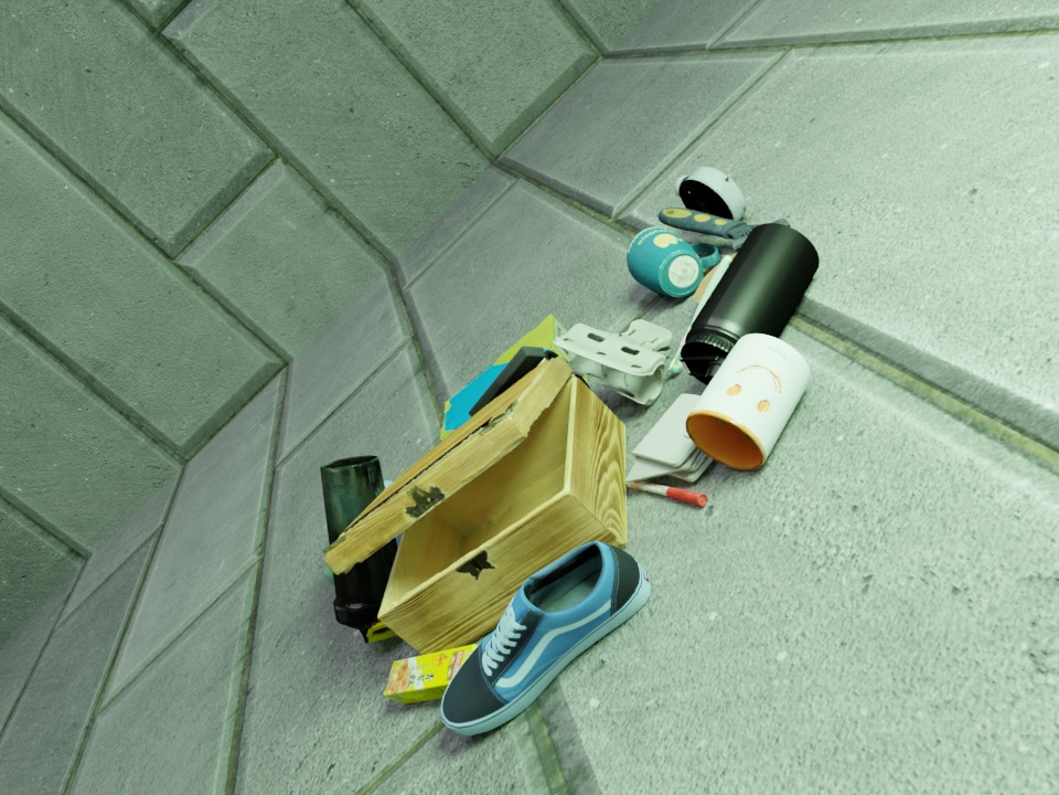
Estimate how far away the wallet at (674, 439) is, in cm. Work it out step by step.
Opposite edges: (690, 393), (690, 484)
Actual size across the view ~ 9.3 cm
Size in pixels = 484 - 393 = 91 px
Focal length ~ 1010 px
Distance = focal length * actual size / size in pixels = 1010 * 9.3 / 91 = 103.2 cm
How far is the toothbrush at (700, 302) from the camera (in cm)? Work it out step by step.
Opposite edges: (722, 255), (670, 373)
Actual size across the view ~ 14.8 cm
Size in pixels = sqrt((722 - 670)**2 + (373 - 255)**2) = 129 px
Distance = focal length * actual size / size in pixels = 1010 * 14.8 / 129 = 115.9 cm
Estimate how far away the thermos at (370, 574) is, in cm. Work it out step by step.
Opposite edges: (354, 457), (372, 642)
Actual size across the view ~ 22.7 cm
Size in pixels = sqrt((372 - 354)**2 + (642 - 457)**2) = 186 px
Distance = focal length * actual size / size in pixels = 1010 * 22.7 / 186 = 123.3 cm
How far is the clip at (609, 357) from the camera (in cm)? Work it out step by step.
Opposite edges: (563, 332), (674, 374)
Actual size across the view ~ 14.3 cm
Size in pixels = sqrt((674 - 563)**2 + (374 - 332)**2) = 119 px
Distance = focal length * actual size / size in pixels = 1010 * 14.3 / 119 = 121.4 cm
